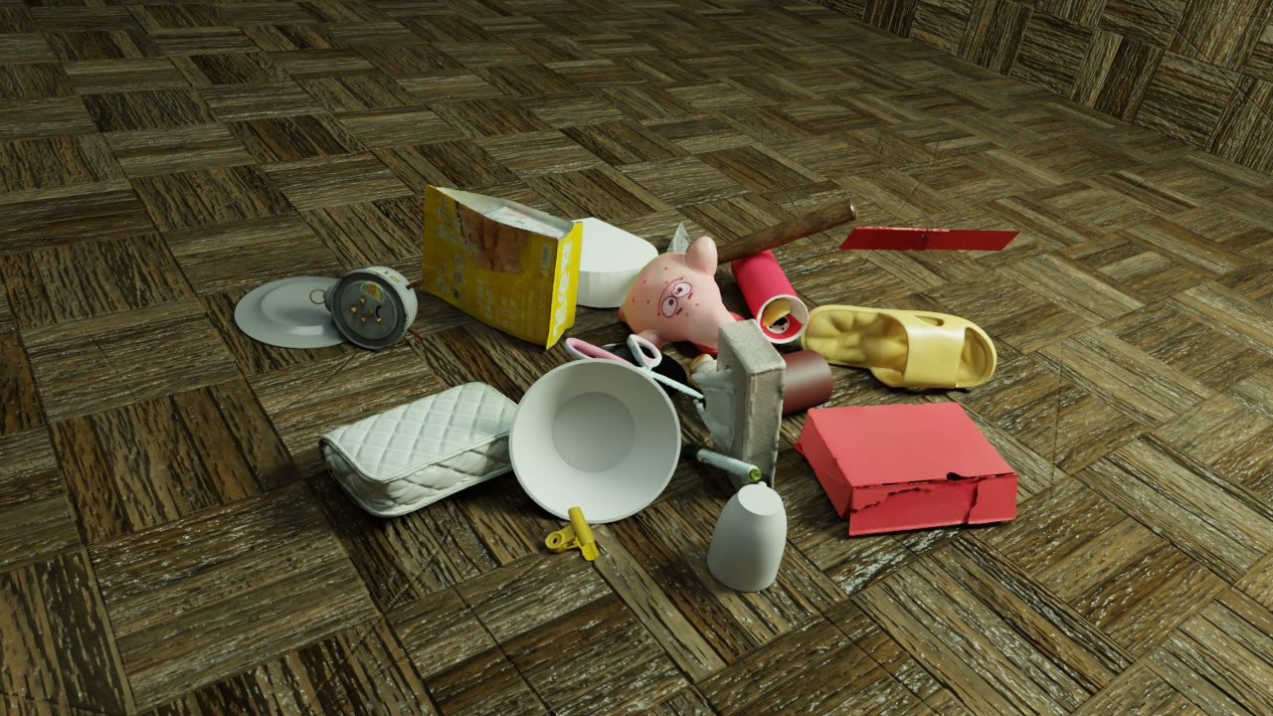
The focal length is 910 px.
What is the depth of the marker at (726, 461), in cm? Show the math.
Opposite edges: (681, 448), (761, 477)
Physical size across the line of sight ≈ 9.2 cm
Size in pixels = √((761 - 681)² + (477 - 448)²) = 85 px
Distance from the camera = focal length × physical size / size in pixels = 910 × 9.2 / 85 = 98.5 cm
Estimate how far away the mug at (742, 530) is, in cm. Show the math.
Opposite edges: (763, 481), (735, 590)
Physical size across the line of sight ≈ 11.2 cm
Size in pixels = √((763 - 735)² + (590 - 481)²) = 113 px
Distance from the camera = focal length × physical size / size in pixels = 910 × 11.2 / 113 = 90.2 cm
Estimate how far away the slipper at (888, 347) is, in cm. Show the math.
Opposite edges: (802, 341), (997, 355)
Physical size across the line of sight ≈ 26.2 cm
Size in pixels = √((997 - 802)² + (355 - 341)²) = 196 px
Distance from the camera = focal length × physical size / size in pixels = 910 × 26.2 / 196 = 121.6 cm
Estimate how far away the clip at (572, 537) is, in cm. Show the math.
Opposite edges: (544, 542), (595, 542)
Physical size across the line of sight ≈ 5.0 cm
Size in pixels = 595 - 544 = 51 px
Distance from the camera = focal length × physical size / size in pixels = 910 × 5.0 / 51 = 89.2 cm
